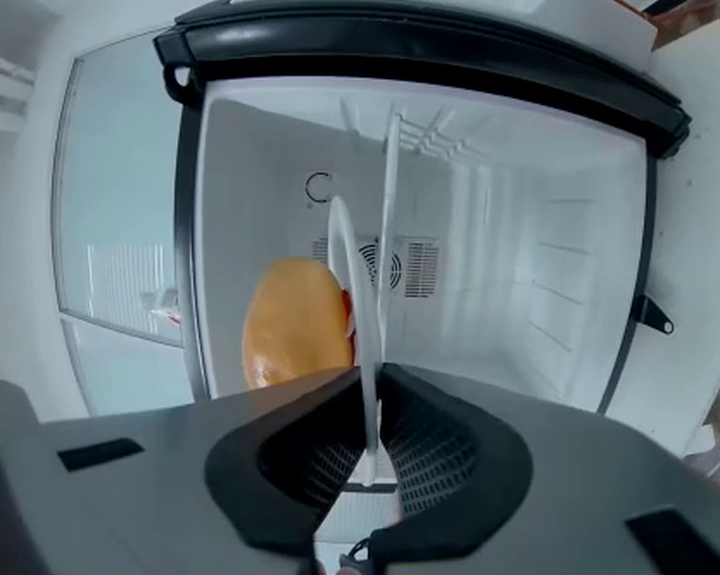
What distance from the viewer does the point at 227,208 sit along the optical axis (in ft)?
0.682

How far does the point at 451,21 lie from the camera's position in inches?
3.81

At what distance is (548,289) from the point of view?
315 mm

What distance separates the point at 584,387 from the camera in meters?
0.247

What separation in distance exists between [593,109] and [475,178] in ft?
0.675

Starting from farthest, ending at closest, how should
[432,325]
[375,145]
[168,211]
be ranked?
[168,211] → [432,325] → [375,145]

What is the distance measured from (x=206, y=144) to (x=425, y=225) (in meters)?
0.300

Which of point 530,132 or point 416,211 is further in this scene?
point 416,211

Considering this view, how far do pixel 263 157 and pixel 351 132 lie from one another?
0.322ft

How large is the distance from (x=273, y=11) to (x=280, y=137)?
150mm

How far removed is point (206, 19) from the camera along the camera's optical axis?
0.330 feet

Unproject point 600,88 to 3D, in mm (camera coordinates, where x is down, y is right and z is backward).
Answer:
(-135, 174, -108)

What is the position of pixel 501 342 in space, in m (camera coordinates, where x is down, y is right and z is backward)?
(0.103, 0.242, -0.421)

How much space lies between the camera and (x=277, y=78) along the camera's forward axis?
0.149 meters

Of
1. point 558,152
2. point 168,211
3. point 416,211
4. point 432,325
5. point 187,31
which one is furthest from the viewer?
point 168,211

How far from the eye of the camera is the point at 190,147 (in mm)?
166

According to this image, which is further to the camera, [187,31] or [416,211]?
[416,211]

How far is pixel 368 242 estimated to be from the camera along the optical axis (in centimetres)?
37.9

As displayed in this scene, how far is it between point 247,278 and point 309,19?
0.232m

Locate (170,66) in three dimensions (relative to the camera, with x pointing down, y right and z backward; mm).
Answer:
(-146, -140, -121)

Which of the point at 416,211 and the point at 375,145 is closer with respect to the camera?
the point at 375,145

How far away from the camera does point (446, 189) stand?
1.152 ft

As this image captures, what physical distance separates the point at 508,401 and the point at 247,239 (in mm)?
255
